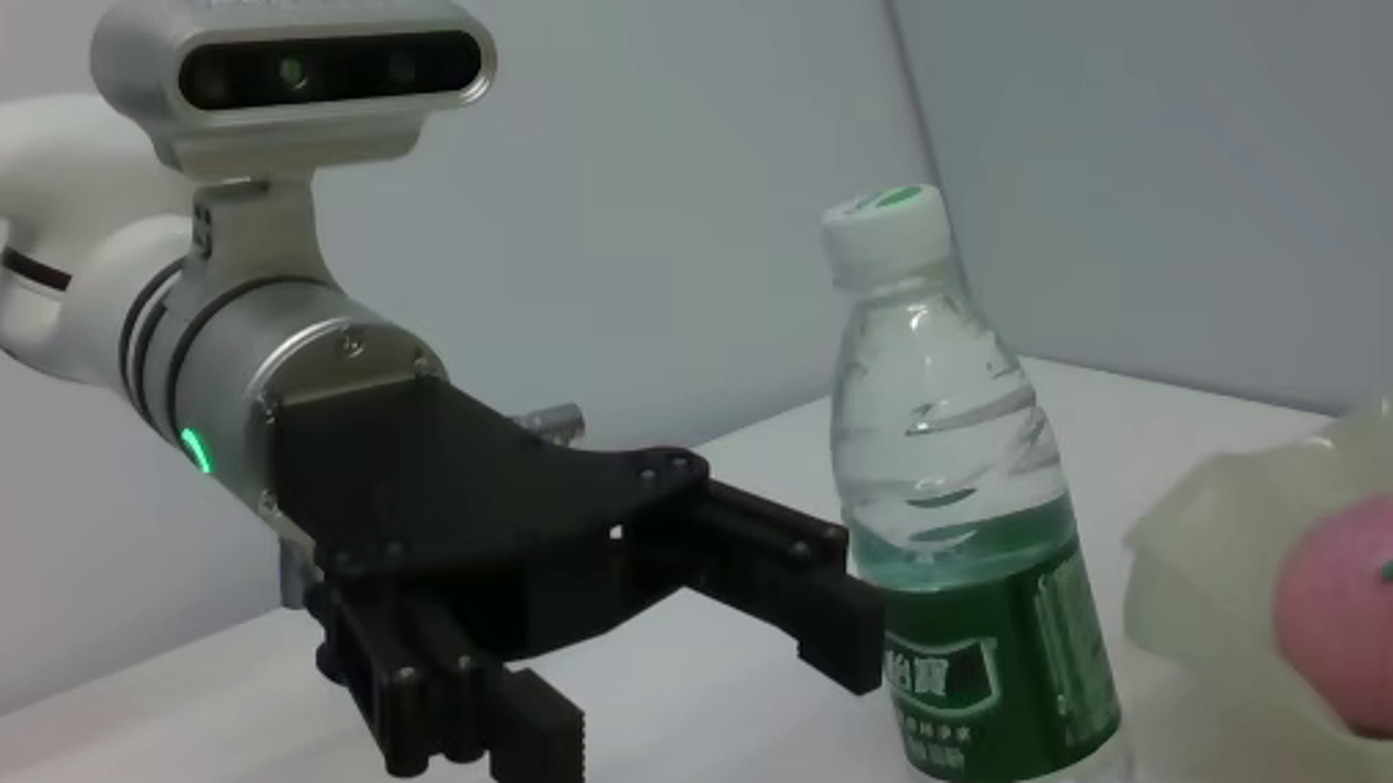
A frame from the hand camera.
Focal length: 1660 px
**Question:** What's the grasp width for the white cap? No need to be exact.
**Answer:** 3 centimetres

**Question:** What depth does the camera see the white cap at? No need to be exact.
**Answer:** 42 centimetres

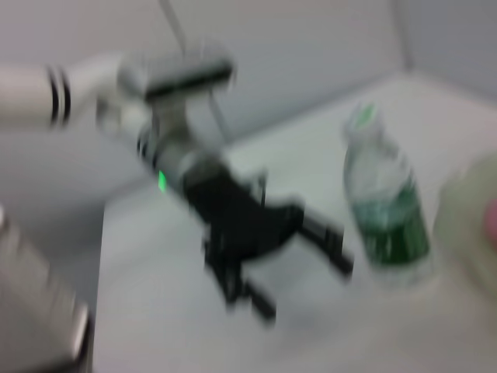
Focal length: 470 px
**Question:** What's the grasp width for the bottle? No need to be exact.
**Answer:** 6 centimetres

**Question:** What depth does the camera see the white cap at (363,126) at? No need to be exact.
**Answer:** 36 centimetres

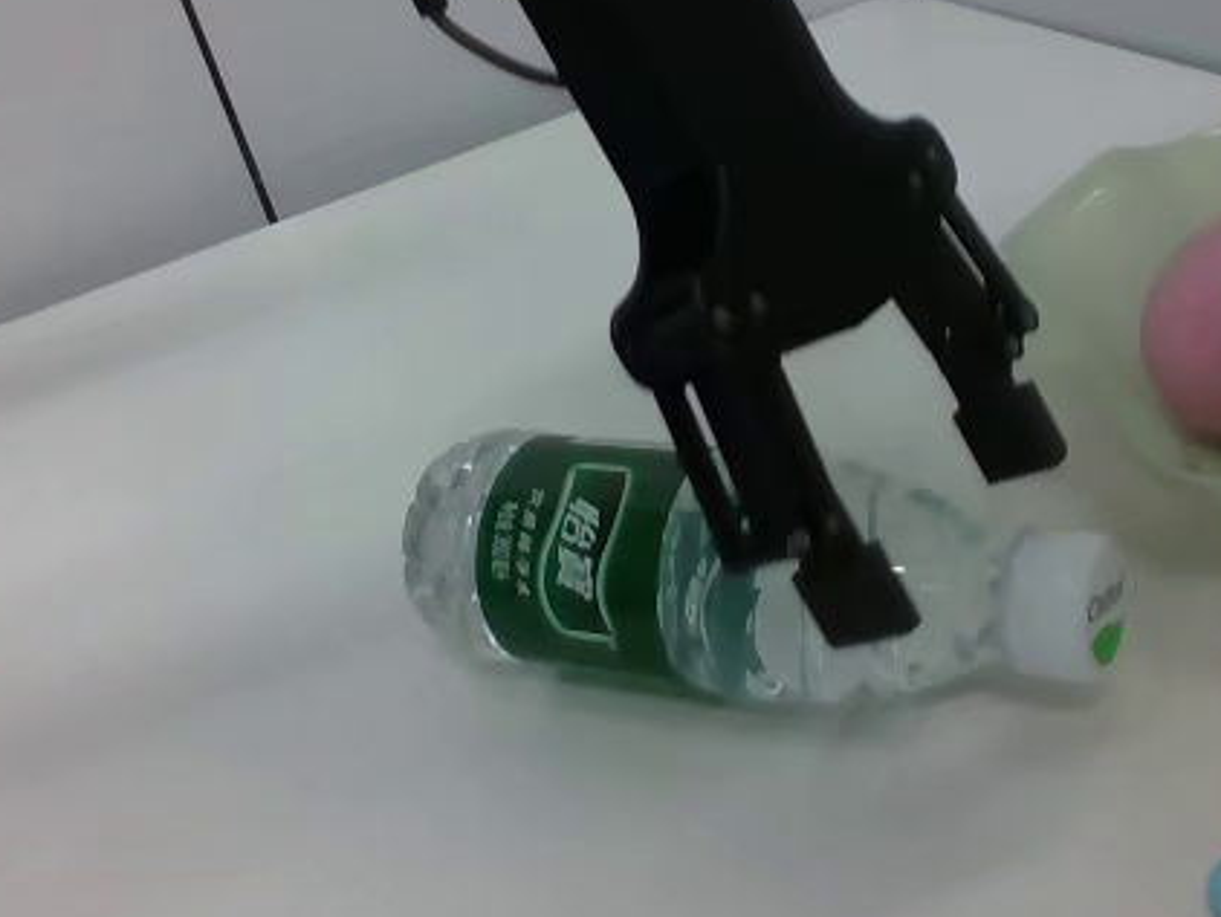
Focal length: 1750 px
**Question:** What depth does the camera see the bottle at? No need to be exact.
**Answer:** 41 centimetres

